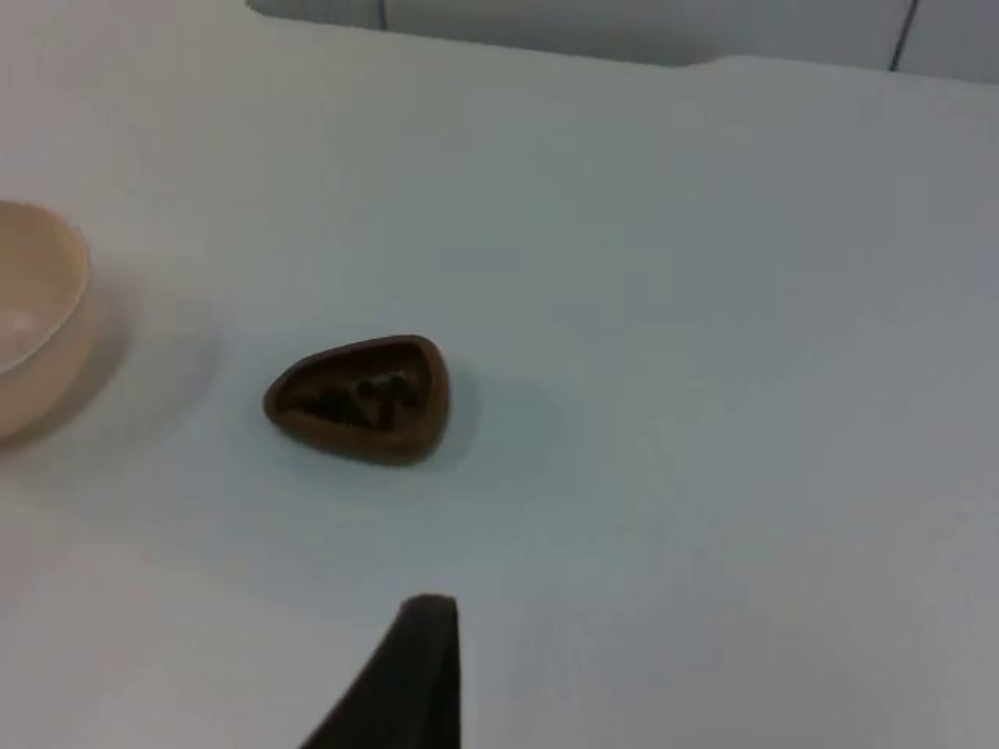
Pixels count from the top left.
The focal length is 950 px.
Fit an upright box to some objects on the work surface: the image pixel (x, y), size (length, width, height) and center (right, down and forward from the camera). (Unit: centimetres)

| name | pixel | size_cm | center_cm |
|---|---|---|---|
| small brown wooden bowl | [376, 400] | [9.1, 6.8, 2.7] | [-7.2, 1.9, 48.7] |

